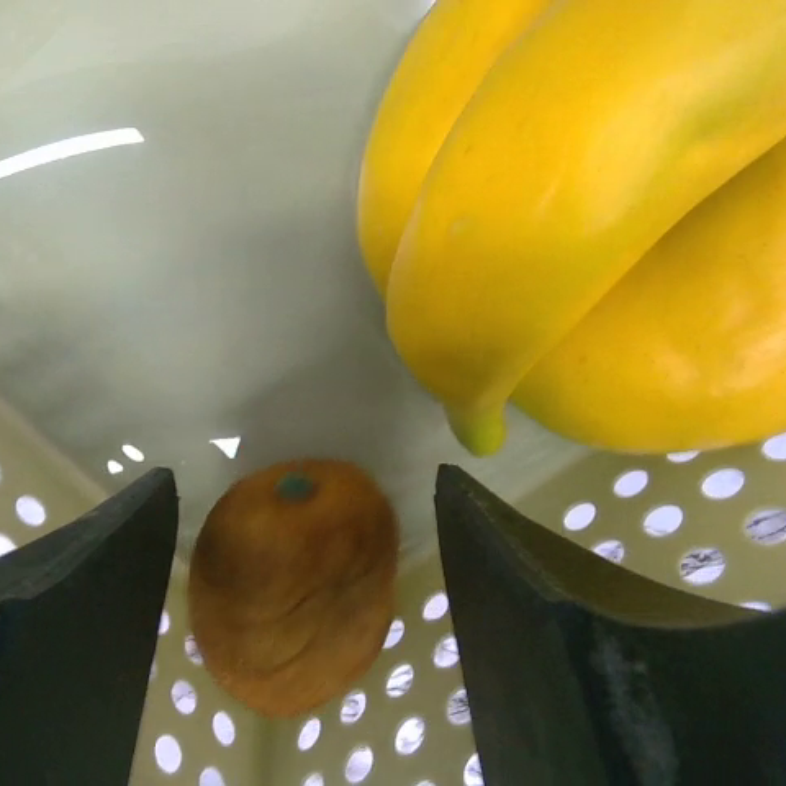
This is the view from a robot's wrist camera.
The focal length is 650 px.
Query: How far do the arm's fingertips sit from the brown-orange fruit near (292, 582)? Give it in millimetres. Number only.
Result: 23
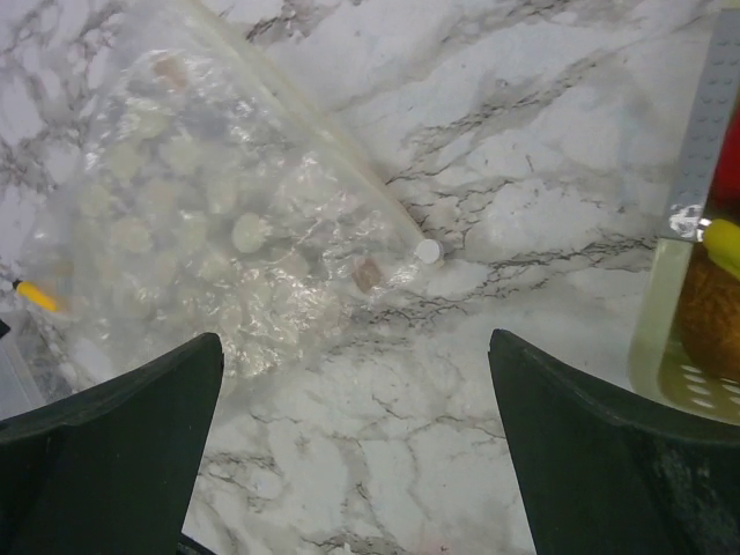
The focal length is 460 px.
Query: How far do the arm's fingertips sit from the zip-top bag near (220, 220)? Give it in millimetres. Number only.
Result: 285
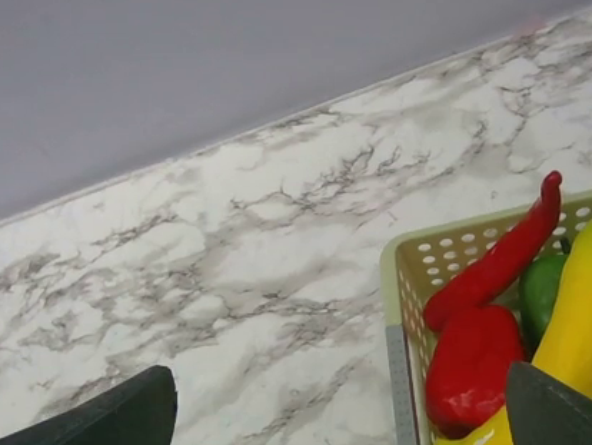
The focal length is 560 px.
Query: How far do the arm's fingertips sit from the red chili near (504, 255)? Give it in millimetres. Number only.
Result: 242
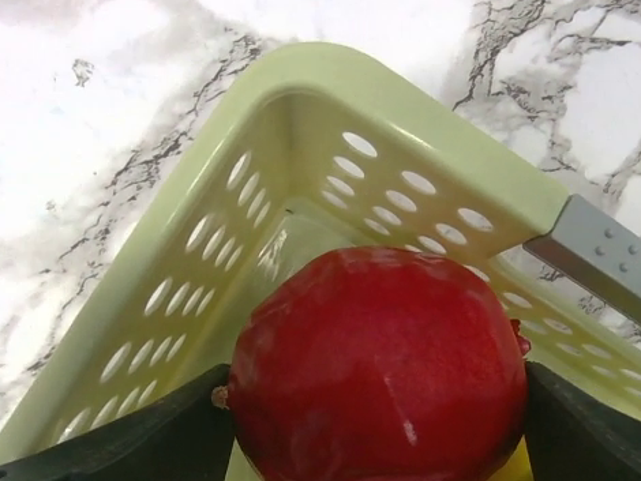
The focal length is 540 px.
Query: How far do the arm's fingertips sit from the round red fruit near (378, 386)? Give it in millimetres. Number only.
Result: 47
